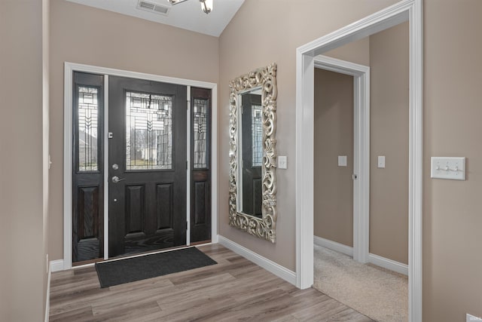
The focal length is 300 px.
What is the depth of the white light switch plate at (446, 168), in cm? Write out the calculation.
Opposite edges: (430, 168), (465, 168)
Real size ~ 19.3 cm
Size in the image = 465 - 430 = 35 px
Distance from the camera = focal length * real size / size in the image = 300 * 19.3 / 35 = 165.4 cm
